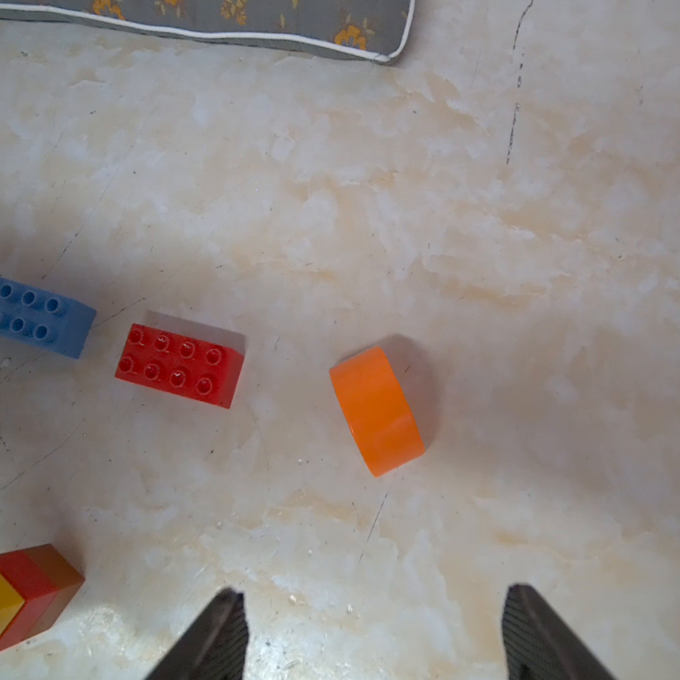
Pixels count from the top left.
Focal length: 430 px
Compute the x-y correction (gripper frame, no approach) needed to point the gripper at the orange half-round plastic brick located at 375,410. Right by 0.2 cm and down by 2.5 cm
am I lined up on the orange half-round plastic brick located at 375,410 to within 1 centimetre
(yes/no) No
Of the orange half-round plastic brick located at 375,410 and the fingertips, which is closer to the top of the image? The orange half-round plastic brick located at 375,410
